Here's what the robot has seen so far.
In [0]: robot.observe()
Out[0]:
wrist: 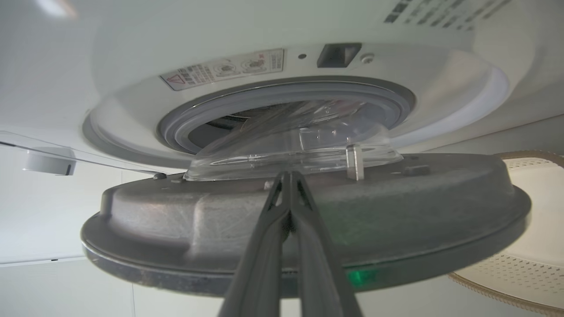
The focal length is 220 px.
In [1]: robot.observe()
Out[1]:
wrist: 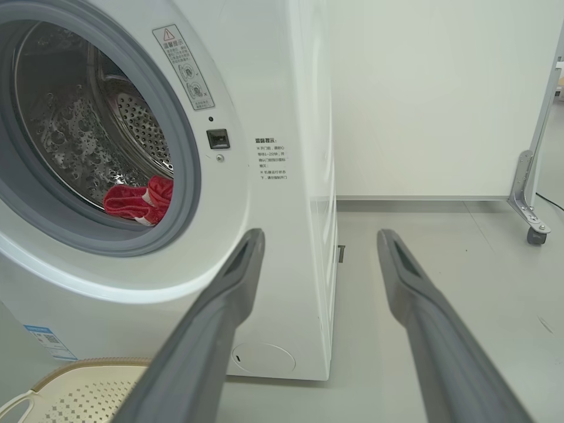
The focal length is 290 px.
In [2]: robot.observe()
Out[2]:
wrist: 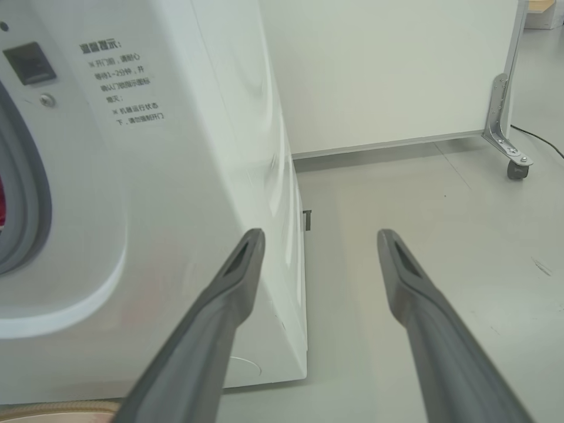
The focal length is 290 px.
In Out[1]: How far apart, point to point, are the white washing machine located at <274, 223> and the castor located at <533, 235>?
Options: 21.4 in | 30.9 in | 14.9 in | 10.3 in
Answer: 30.9 in
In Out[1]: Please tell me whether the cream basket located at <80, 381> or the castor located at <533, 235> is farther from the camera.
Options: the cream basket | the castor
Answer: the castor
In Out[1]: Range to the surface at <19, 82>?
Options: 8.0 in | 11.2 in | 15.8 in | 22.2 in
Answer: 15.8 in
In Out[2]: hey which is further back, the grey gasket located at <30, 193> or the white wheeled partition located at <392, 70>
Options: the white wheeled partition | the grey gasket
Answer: the white wheeled partition
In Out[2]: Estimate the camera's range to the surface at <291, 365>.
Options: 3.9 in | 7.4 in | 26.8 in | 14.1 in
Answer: 14.1 in
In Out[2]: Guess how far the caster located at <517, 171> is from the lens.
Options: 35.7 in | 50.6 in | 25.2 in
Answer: 25.2 in
